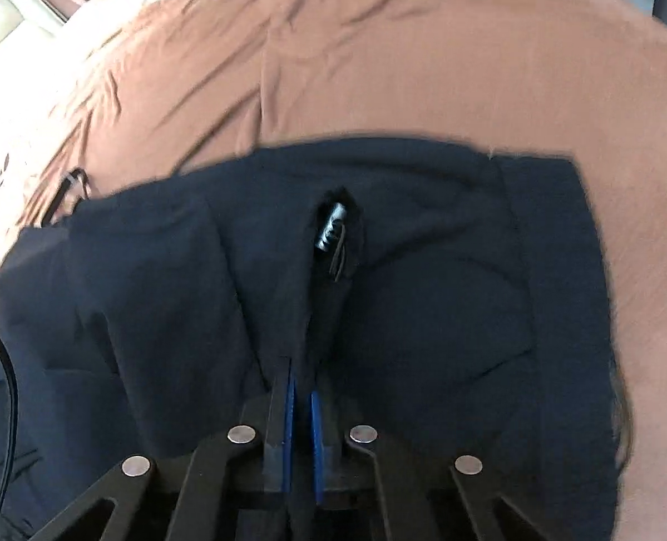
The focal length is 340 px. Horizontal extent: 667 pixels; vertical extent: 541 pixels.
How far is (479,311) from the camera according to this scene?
0.460 ft

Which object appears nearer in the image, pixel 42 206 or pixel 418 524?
pixel 418 524

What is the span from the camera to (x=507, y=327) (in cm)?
13.5

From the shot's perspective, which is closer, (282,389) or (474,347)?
(282,389)

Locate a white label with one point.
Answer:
[331, 231]

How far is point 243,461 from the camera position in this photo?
7.3 centimetres

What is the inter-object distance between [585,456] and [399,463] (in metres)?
0.095

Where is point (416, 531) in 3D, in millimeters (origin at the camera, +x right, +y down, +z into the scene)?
(16, 47, 50)

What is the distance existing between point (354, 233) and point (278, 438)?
87 mm

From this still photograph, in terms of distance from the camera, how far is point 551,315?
0.430ft

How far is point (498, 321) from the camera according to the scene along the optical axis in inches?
5.37

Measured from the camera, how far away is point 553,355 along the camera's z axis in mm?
124

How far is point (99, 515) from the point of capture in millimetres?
48

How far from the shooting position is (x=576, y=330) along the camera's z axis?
12.5 centimetres

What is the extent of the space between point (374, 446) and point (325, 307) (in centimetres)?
6.9

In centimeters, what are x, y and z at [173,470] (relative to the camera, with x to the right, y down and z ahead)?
(-3.5, 4.5, 6.6)

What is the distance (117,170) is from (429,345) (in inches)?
13.87

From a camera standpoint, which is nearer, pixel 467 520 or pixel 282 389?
pixel 467 520
